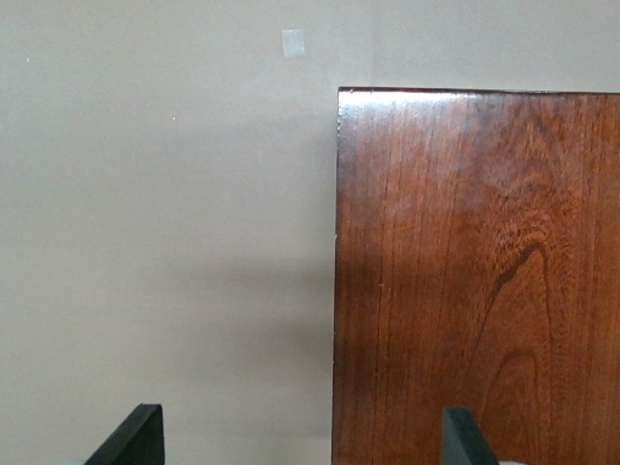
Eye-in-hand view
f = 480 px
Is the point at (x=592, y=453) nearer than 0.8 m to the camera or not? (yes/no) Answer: Yes.
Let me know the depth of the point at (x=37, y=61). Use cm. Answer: 58 cm.
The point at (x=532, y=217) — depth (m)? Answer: 0.36 m.
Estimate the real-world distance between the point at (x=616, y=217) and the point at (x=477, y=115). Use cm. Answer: 13 cm.
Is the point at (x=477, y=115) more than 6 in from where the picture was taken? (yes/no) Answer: Yes.
